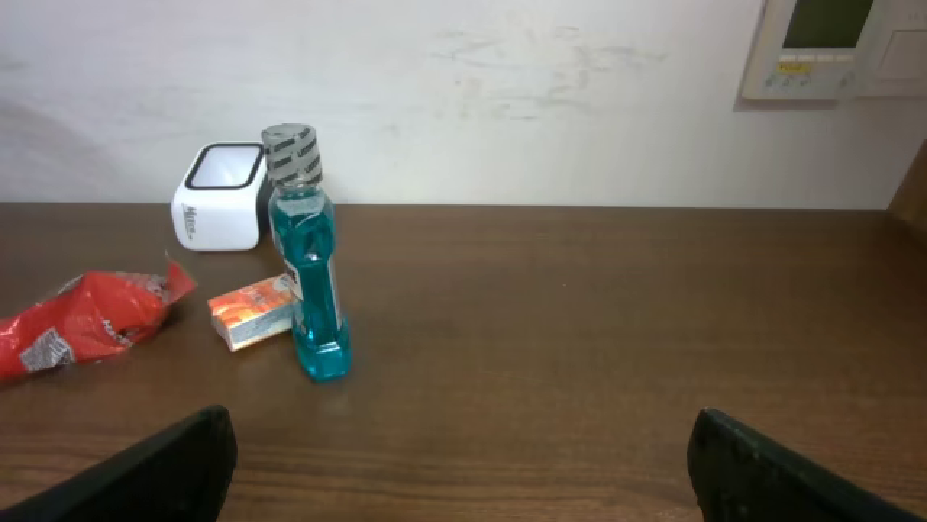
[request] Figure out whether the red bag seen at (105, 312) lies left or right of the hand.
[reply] left
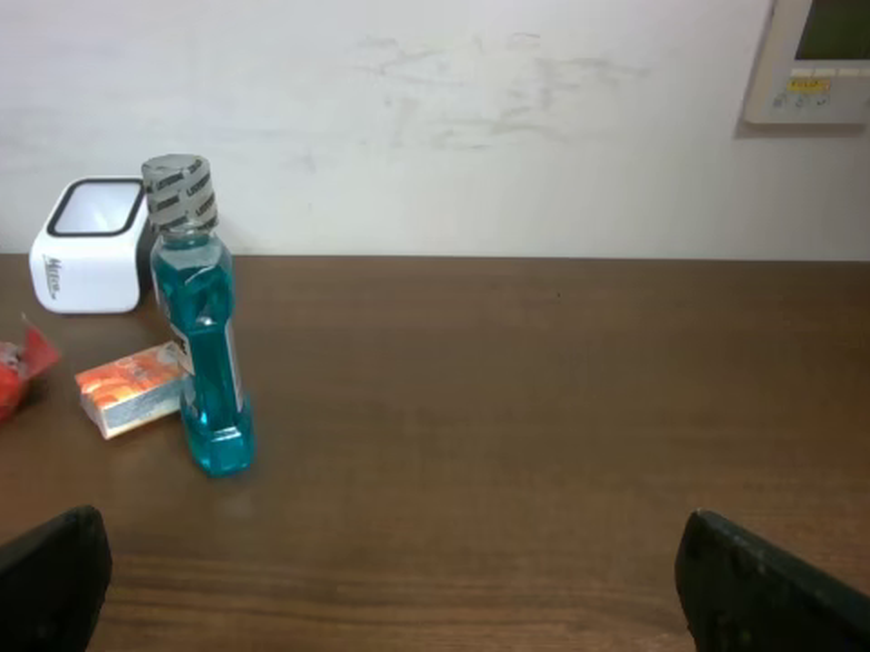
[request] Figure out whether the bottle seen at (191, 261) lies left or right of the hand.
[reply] left
